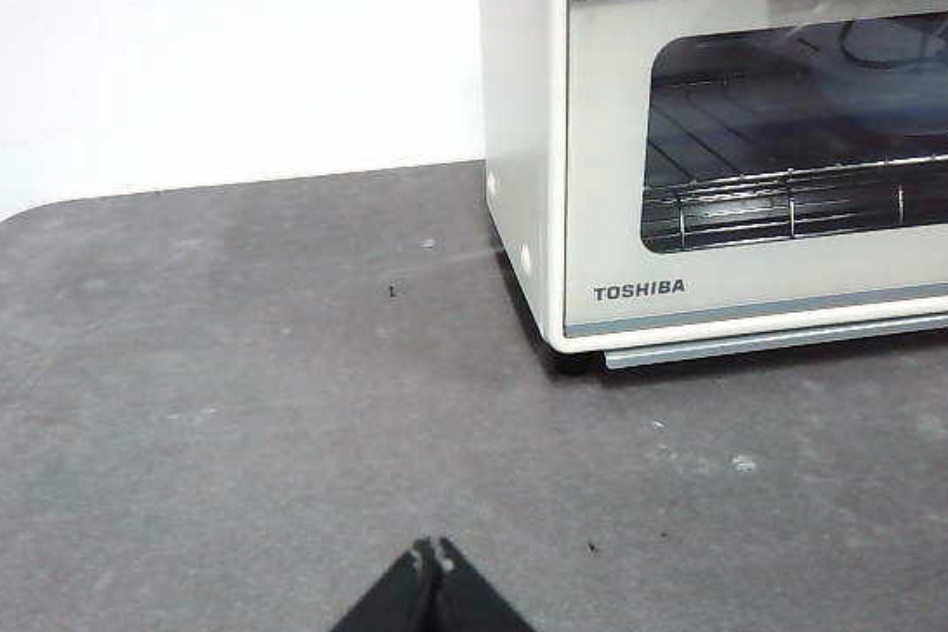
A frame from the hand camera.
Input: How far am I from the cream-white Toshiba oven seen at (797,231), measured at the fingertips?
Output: 11.8 inches
